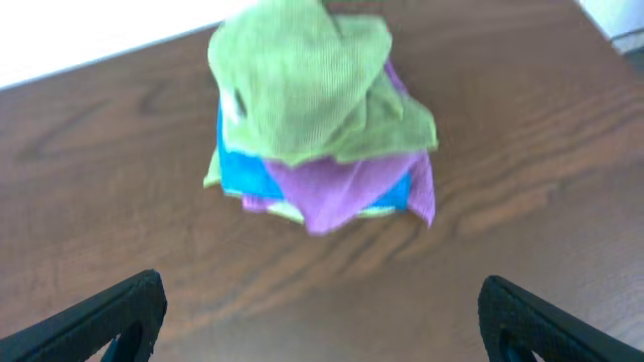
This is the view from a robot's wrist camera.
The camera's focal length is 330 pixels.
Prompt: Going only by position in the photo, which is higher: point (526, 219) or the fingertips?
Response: point (526, 219)

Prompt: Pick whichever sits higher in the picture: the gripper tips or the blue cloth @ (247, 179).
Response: the blue cloth @ (247, 179)

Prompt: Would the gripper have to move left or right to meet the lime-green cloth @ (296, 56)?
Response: left

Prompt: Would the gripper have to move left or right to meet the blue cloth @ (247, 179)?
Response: left

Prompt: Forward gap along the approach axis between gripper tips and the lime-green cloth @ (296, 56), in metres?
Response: around 0.185 m

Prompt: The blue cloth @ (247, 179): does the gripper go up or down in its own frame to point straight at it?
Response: down

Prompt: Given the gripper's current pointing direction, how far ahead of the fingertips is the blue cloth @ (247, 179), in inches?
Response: around 8.3 in

